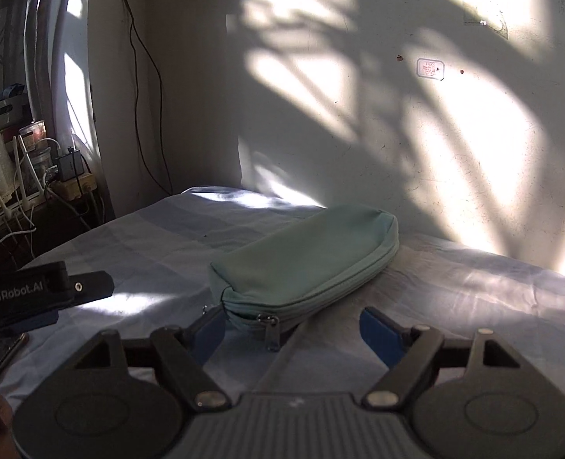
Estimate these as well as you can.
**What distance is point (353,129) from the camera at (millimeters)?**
Roughly 371 mm

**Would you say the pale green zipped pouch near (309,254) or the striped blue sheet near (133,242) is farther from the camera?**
The striped blue sheet

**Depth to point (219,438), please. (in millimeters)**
Roughly 42 mm

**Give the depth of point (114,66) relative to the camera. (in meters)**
Roughly 0.477 m

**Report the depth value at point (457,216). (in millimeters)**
Roughly 332 mm

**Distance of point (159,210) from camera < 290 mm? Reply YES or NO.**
NO

